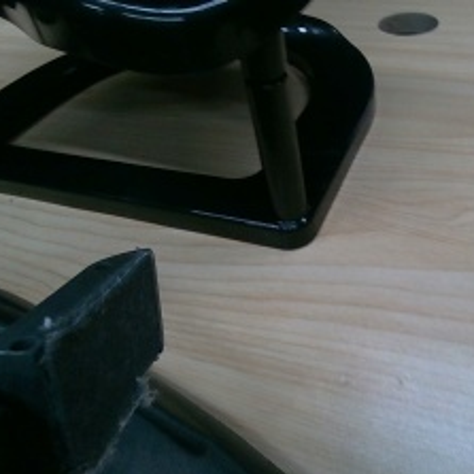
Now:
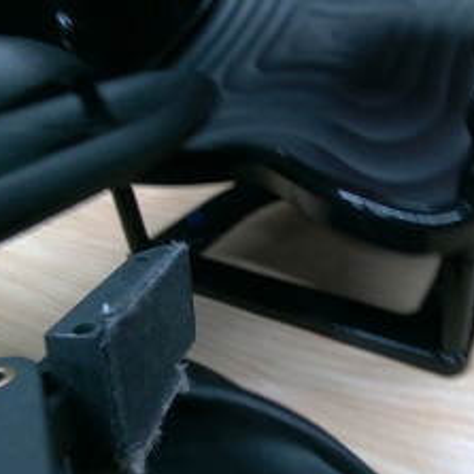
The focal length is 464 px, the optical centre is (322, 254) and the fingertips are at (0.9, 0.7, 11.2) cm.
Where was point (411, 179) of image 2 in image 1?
out of view
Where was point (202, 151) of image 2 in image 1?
out of view
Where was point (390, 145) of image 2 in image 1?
out of view
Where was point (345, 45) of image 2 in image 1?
out of view
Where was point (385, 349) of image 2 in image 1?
[213, 226]
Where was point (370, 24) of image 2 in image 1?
out of view
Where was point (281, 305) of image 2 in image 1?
[93, 190]
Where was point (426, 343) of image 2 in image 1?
[260, 211]
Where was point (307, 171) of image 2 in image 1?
out of view
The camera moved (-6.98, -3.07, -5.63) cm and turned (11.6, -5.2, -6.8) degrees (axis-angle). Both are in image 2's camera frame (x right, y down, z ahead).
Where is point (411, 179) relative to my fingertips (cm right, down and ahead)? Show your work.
Match in image 1: out of view, so can't triangulate
Depth ≈ 23.3 cm
Right of the camera = (x − centre x) × depth / focal length = (411 − 322) × 23.3 / 464 = 4.5 cm
Down from the camera = (y − centre y) × depth / focal length = (179 − 254) × 23.3 / 464 = -3.8 cm
From the fingertips = (right, down, depth) − fingertips = (4.5, -3.8, 23.3) − (0.9, 0.7, 11.2) = (3.6, -4.5, 12.1) cm
If I closed now, would that point be between the fingertips? no
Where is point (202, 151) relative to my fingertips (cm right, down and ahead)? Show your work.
Match in image 1: out of view, so can't triangulate
Depth ≈ 26.8 cm
Right of the camera = (x − centre x) × depth / focal length = (202 − 322) × 26.8 / 464 = -6.9 cm
Down from the camera = (y − centre y) × depth / focal length = (151 − 254) × 26.8 / 464 = -5.9 cm
From the fingertips = (right, down, depth) − fingertips = (-6.9, -5.9, 26.8) − (0.9, 0.7, 11.2) = (-7.8, -6.6, 15.6) cm
If I closed now, would that point be between the fingertips? no
